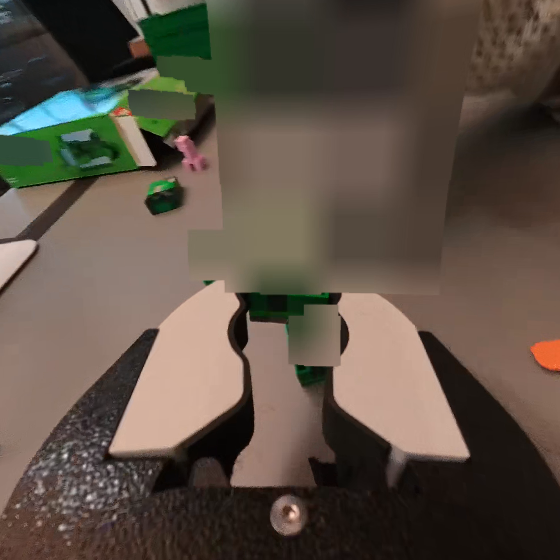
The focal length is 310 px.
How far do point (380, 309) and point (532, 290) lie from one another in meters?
0.14

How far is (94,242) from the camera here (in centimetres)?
35.7

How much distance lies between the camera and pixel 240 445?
7.4cm

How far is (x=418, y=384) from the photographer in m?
0.07

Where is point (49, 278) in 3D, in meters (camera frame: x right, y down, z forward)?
(-0.236, -0.001, 0.328)

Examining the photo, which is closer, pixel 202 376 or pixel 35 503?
pixel 35 503

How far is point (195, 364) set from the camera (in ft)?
0.27

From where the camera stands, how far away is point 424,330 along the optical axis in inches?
7.27

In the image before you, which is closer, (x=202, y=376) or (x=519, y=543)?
(x=519, y=543)

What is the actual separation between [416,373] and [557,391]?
122mm

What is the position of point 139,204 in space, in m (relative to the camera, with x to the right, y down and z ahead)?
(-0.172, -0.092, 0.394)

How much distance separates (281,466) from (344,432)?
0.10m

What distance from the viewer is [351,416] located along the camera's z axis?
6.7 cm

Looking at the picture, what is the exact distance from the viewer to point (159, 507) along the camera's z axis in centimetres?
4.9

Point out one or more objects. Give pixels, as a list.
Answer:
- green block (288,306)

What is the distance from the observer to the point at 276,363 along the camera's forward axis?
194 millimetres

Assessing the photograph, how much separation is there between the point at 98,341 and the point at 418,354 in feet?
0.80
